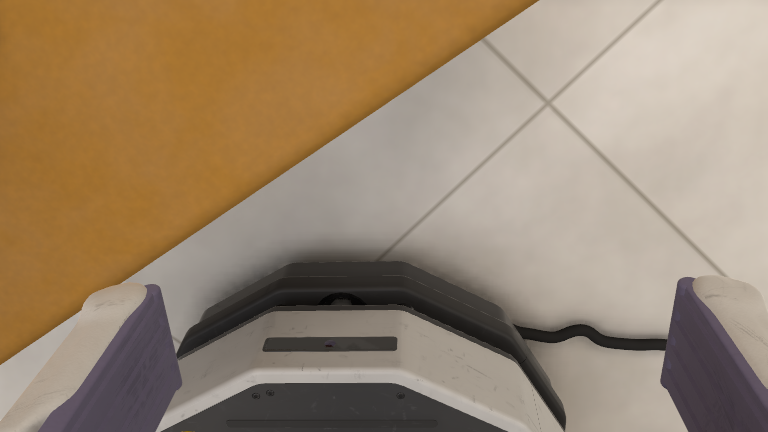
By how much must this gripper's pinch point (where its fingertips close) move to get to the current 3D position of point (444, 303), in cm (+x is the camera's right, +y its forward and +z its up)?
(6.6, 67.8, -8.1)

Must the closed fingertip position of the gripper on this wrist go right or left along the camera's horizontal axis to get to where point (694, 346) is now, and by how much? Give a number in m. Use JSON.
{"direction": "right", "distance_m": 0.048}

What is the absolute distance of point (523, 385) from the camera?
2.502 ft

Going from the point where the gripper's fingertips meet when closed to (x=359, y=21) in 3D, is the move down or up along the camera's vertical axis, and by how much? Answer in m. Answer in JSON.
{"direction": "up", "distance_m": 0.122}

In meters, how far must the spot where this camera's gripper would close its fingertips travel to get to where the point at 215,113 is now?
0.276

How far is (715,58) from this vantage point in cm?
76.6

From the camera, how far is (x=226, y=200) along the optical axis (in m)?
0.406

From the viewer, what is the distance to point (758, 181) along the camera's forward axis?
832 mm

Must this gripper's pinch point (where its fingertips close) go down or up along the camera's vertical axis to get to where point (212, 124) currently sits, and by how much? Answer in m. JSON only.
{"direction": "up", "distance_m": 0.073}

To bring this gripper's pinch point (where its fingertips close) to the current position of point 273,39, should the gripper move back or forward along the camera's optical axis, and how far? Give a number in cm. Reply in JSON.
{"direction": "forward", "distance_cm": 22.4}

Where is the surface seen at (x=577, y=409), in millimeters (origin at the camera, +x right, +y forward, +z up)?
(286, 1011, -286)

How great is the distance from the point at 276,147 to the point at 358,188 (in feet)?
1.560

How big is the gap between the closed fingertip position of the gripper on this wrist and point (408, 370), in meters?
0.558

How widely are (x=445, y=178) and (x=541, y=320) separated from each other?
253 millimetres

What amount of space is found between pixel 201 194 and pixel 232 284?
1.819ft

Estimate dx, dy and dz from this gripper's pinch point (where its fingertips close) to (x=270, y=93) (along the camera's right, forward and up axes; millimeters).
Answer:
(-68, 238, 89)

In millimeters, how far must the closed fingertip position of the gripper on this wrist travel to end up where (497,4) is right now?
253

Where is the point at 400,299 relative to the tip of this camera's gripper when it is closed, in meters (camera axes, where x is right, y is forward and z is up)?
(0.013, 0.672, -0.076)

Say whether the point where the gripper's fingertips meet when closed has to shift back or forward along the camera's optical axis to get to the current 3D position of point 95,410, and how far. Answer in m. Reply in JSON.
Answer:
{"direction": "back", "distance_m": 0.029}

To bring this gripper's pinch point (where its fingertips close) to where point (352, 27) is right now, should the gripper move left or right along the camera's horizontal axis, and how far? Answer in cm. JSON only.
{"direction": "left", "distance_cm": 2.2}
